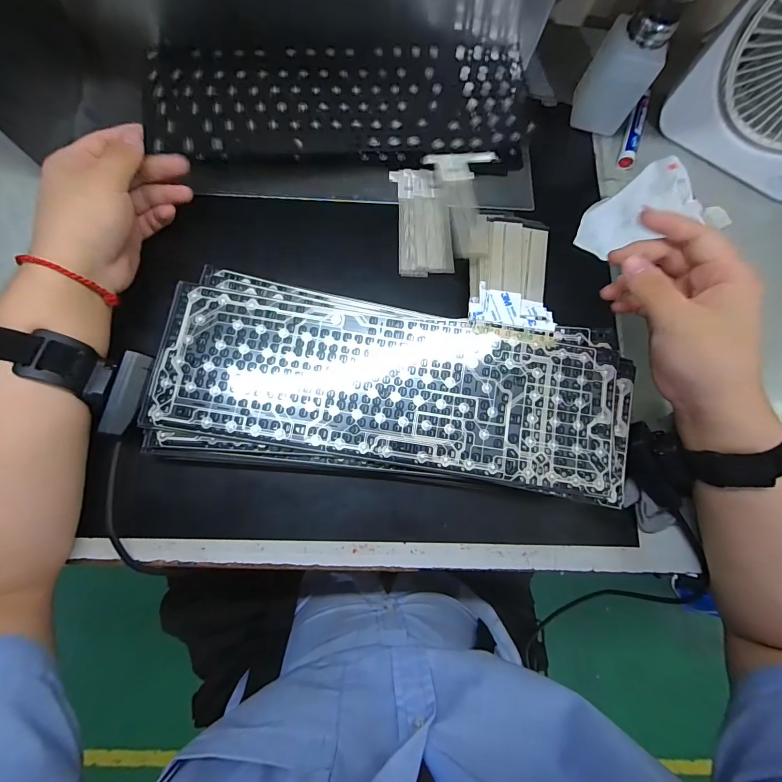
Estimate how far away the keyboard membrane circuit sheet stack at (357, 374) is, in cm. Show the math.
Edge pixels: (154, 359), (630, 418)
True span ~ 41.4 cm
Span in the image = sqrt((630 - 154)**2 + (418 - 359)**2) = 480 px
Focal length ~ 360 px
Depth = focal length * true span / span in the image = 360 * 41.4 / 480 = 31.1 cm
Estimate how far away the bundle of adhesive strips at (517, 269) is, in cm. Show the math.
Edge pixels: (511, 218), (511, 328)
True span ~ 9.9 cm
Span in the image = 328 - 218 = 110 px
Depth = focal length * true span / span in the image = 360 * 9.9 / 110 = 32.4 cm
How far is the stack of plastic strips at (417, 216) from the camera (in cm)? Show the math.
Edge pixels: (416, 169), (426, 277)
True span ~ 10.8 cm
Span in the image = sqrt((426 - 416)**2 + (277 - 169)**2) = 108 px
Depth = focal length * true span / span in the image = 360 * 10.8 / 108 = 36.0 cm
